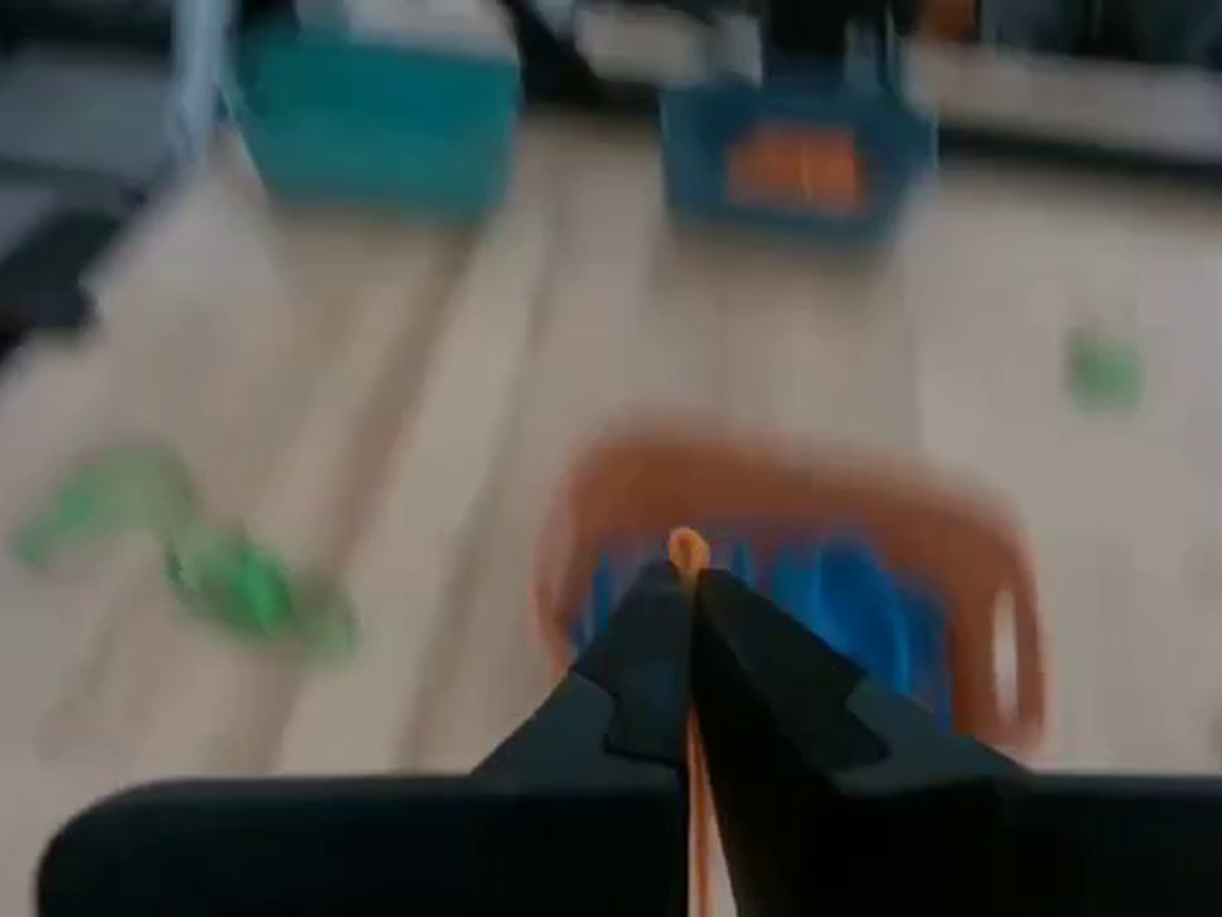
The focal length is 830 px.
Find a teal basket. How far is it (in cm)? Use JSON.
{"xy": [380, 123], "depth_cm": 52.1}
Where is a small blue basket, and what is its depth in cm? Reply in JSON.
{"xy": [714, 115], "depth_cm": 51.7}
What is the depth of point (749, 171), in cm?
47.3
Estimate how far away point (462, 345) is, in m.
0.404
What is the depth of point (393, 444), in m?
0.356
